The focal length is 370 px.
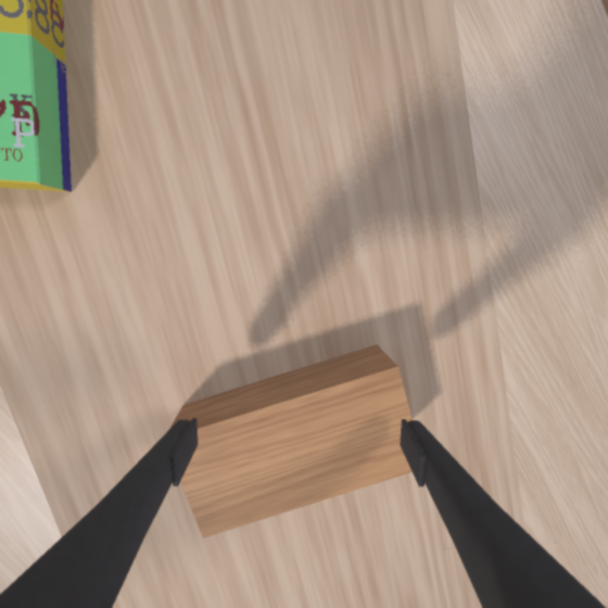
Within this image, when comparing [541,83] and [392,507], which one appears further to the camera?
[392,507]

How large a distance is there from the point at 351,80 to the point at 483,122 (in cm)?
7.2

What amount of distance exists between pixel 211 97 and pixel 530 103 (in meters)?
0.162

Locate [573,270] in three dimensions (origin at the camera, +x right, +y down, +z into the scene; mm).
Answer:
(151, -19, 205)

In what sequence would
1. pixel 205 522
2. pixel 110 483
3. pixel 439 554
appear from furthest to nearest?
pixel 439 554 > pixel 110 483 > pixel 205 522

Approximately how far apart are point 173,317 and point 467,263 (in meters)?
0.161

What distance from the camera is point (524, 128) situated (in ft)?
0.623

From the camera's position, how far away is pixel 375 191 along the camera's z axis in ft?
0.622

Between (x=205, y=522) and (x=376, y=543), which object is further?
(x=376, y=543)

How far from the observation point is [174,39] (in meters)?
0.171

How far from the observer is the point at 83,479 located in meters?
0.204

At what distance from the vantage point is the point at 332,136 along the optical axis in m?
0.183

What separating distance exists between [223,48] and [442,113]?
0.112 metres

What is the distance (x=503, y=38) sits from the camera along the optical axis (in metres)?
0.182

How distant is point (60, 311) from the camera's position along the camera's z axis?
18.8cm

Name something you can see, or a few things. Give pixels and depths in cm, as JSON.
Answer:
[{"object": "block", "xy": [295, 440], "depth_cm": 17.0}]

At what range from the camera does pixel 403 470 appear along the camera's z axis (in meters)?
0.177

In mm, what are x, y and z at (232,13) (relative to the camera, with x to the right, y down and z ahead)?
(-33, -136, 171)
